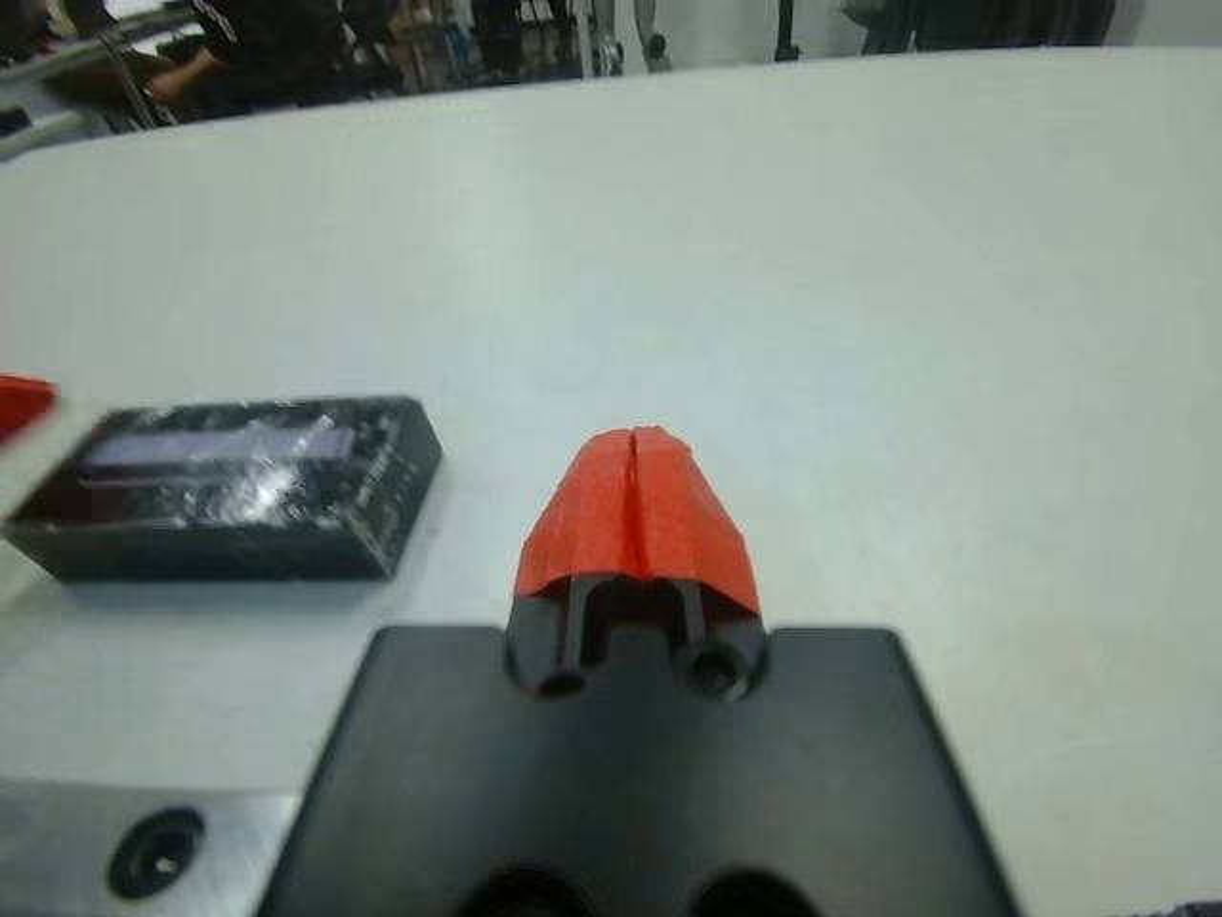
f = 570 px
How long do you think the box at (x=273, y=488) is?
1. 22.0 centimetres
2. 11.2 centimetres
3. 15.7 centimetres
2

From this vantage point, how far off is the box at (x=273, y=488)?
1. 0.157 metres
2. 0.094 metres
1

